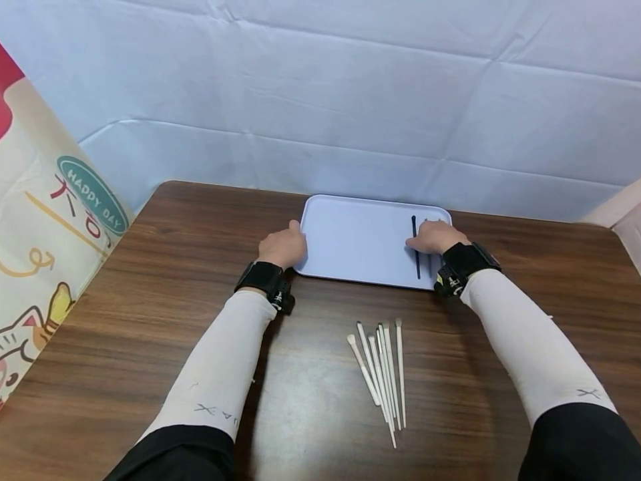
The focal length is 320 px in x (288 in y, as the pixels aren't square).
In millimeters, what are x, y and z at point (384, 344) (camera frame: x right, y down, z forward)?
(102, 184, 503)

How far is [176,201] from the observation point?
717 millimetres

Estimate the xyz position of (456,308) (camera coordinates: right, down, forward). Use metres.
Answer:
(0.237, 0.132, 0.546)

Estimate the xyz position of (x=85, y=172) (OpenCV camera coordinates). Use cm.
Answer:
(-48.0, -15.5, 67.3)

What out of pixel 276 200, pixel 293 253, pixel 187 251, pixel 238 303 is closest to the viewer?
pixel 238 303

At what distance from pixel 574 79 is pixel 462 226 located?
32.4 cm

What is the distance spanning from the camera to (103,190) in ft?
2.377

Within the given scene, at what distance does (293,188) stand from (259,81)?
0.272 metres

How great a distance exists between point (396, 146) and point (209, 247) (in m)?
0.415

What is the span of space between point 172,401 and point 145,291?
0.999ft

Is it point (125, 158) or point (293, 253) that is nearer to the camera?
point (293, 253)

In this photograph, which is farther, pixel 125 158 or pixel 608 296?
pixel 125 158

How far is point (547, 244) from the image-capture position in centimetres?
62.7

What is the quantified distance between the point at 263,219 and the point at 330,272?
204mm

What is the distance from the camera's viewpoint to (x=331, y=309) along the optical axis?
0.552m

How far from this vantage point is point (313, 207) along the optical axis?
69.2cm

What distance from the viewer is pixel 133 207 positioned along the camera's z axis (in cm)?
75.0

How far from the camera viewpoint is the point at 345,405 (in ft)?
1.478

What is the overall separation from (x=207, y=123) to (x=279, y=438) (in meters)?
0.570

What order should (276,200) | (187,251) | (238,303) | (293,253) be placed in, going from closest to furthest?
(238,303)
(293,253)
(187,251)
(276,200)

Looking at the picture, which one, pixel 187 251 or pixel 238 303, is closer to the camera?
pixel 238 303

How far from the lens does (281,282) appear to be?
0.501 metres

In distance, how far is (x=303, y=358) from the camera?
19.50 inches
